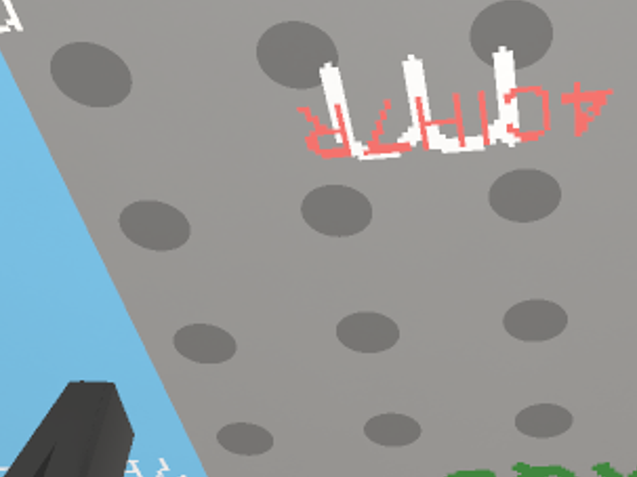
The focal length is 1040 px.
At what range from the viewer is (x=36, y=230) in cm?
14.7

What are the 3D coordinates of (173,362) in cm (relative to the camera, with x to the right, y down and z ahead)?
(-2.2, 1.9, 16.5)

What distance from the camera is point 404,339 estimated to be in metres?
0.16

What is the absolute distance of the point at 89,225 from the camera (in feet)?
0.48

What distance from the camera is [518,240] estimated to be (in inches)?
5.51

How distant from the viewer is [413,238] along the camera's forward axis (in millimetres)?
141

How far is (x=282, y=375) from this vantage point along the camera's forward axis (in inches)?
6.50

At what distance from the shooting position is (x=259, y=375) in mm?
166

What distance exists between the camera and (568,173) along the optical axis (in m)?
0.13

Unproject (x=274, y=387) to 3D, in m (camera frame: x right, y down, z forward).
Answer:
(-0.007, 0.024, 0.168)

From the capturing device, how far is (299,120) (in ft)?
0.42
